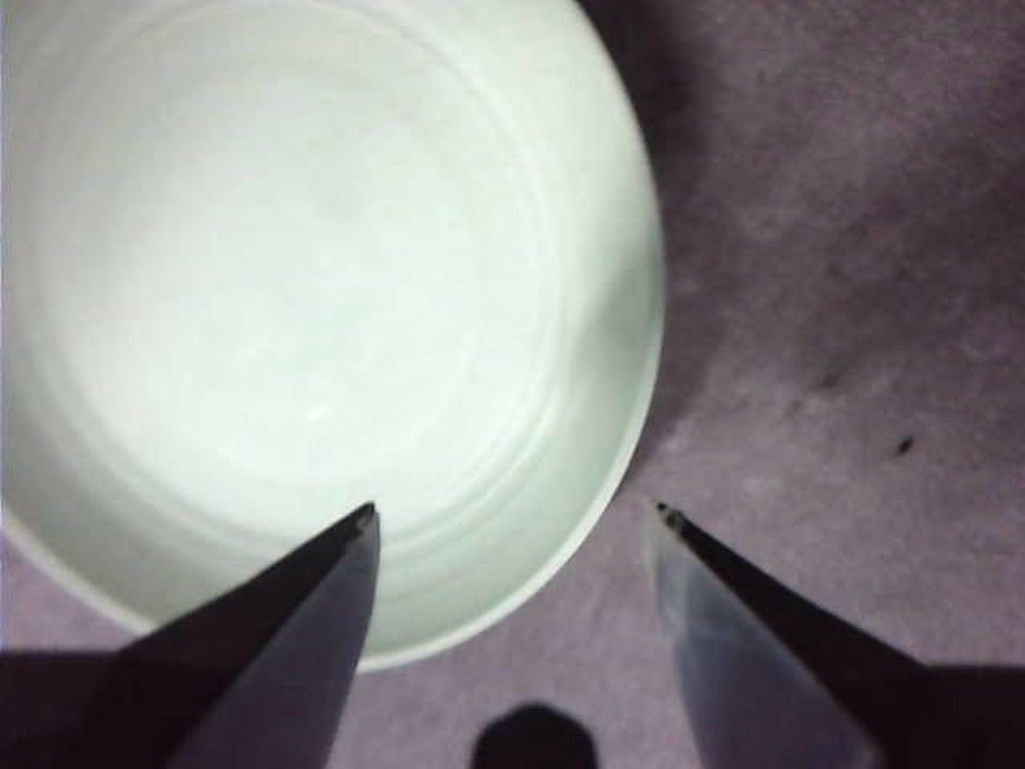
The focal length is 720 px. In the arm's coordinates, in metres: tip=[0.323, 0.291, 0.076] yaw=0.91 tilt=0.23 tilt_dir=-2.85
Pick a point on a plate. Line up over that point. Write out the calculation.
Plate: at (332, 260)
Where the gripper would land: (561, 436)
Error right in the image ~ -0.063 m
Error up in the image ~ 0.042 m
Image right, in the arm's axes = (cos(yaw), sin(yaw)) = (cos(0.91), sin(0.91)) = (0.614, 0.790)
Image up, in the arm's axes = (-sin(yaw), cos(yaw)) = (-0.790, 0.614)
Move = error right * image right + error up * image up = -0.063 * (0.614, 0.790) + 0.042 * (-0.790, 0.614) = (-0.072, -0.024) m
Target = tip + move = (0.323, 0.291) + (-0.072, -0.024) = (0.251, 0.267) m
Distance to move = sqrt((-0.072)**2 + (-0.024)**2) = 0.076 m
Lined up before moving (within 0.02 m)? 0.076 >= 0.02, so no
